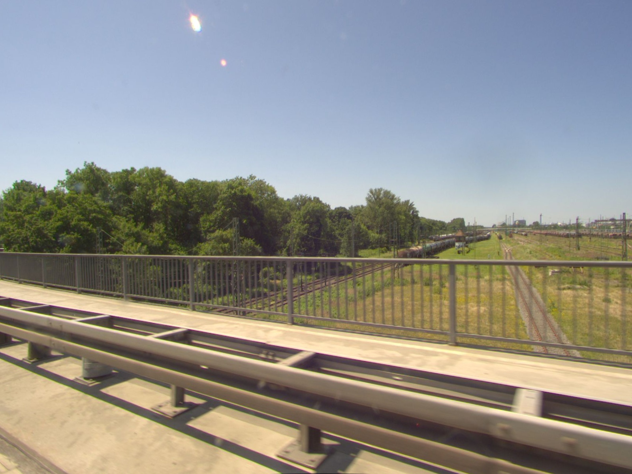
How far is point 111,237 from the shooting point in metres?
63.4

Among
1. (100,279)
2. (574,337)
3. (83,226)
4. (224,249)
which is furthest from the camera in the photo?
(224,249)

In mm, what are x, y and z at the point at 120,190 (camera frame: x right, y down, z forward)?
(-39832, -9075, 79667)

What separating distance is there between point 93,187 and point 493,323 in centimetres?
7458

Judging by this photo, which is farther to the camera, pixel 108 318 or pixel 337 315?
pixel 337 315

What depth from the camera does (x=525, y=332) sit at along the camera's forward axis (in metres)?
36.8

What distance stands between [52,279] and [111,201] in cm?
7467

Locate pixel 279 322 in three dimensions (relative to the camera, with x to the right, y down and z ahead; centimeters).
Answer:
(-356, 820, 3856)

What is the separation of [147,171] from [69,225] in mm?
25294

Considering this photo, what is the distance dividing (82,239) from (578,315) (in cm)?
6473

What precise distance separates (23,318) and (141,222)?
3150 inches

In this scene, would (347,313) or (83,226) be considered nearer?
(347,313)

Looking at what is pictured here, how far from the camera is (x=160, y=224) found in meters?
76.4

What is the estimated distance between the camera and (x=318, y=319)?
1603 inches

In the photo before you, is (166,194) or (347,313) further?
(166,194)

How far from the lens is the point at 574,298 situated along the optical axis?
5285 cm

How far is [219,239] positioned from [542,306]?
159 feet

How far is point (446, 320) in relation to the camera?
41.6 meters

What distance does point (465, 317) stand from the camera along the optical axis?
4264 centimetres

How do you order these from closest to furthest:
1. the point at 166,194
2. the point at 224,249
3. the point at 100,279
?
the point at 100,279 → the point at 224,249 → the point at 166,194

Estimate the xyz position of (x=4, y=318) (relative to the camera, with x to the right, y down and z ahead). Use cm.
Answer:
(-374, 94, 467)

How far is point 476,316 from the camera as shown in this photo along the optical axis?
141ft

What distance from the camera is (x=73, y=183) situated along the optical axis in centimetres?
7639
